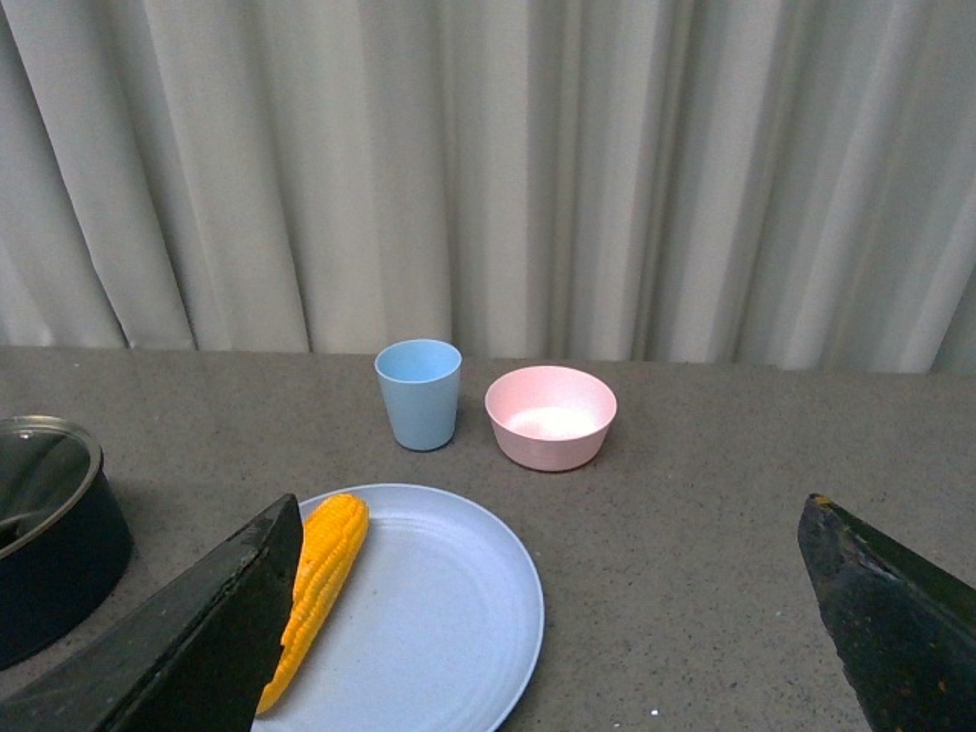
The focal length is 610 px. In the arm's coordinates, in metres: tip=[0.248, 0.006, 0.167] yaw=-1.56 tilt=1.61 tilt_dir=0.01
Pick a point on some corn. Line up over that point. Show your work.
Corn: pixel (337, 525)
Spot straight below the gripper: below the picture
Offset right in the picture ≈ -0.121 m
Offset up in the picture ≈ 0.250 m
Picture right, in the arm's axes = (cos(yaw), sin(yaw)) = (cos(-1.56), sin(-1.56)) = (0.011, -1.000)
Picture up, in the arm's axes = (-sin(yaw), cos(yaw)) = (1.000, 0.011)
Move = offset right × picture right + offset up × picture up = -0.121 × (0.011, -1.000) + 0.250 × (1.000, 0.011) = (0.249, 0.124) m
Target = tip + move = (0.248, 0.006) + (0.249, 0.124) = (0.497, 0.130) m
Distance to move = √(0.249² + 0.124²) = 0.278 m
Lined up before the move (within 0.02 m)? 0.278 ≥ 0.02, so no
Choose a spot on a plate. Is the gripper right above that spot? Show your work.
Plate: pixel (429, 644)
Spot straight below the gripper: below the picture
Offset right in the picture ≈ -0.054 m
Offset up in the picture ≈ 0.185 m
Picture right, in the arm's axes = (cos(yaw), sin(yaw)) = (cos(-1.56), sin(-1.56)) = (0.011, -1.000)
Picture up, in the arm's axes = (-sin(yaw), cos(yaw)) = (1.000, 0.011)
Move = offset right × picture right + offset up × picture up = -0.054 × (0.011, -1.000) + 0.185 × (1.000, 0.011) = (0.184, 0.056) m
Target = tip + move = (0.248, 0.006) + (0.184, 0.056) = (0.432, 0.062) m
Distance to move = √(0.184² + 0.056²) = 0.192 m
Lined up (within 0.02 m)? 0.192 ≥ 0.02, so no
